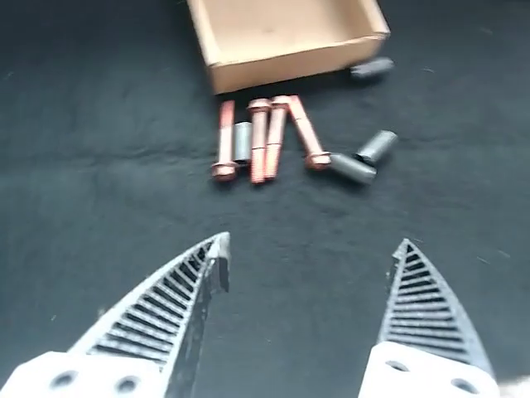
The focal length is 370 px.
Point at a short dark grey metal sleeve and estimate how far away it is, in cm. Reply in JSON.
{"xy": [346, 166], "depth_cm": 33.8}
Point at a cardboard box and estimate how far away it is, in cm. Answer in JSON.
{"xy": [257, 41], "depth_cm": 41.9}
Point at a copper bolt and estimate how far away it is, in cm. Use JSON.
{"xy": [317, 159], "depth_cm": 33.7}
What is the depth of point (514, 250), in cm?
31.2
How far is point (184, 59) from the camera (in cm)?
41.0
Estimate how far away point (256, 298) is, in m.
0.29
